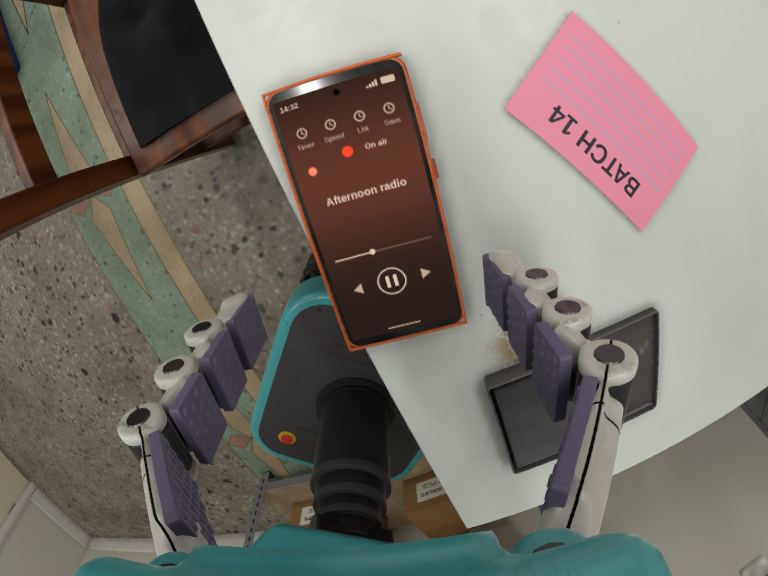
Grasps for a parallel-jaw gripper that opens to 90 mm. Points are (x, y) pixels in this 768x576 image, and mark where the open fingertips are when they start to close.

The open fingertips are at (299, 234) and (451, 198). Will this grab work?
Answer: Yes

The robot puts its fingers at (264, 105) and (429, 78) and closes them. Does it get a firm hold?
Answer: No

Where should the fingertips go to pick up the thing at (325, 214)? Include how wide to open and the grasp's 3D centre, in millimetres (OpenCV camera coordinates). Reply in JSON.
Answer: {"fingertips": [[298, 233], [450, 192]], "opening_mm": 90, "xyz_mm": [-6, -43, 223]}

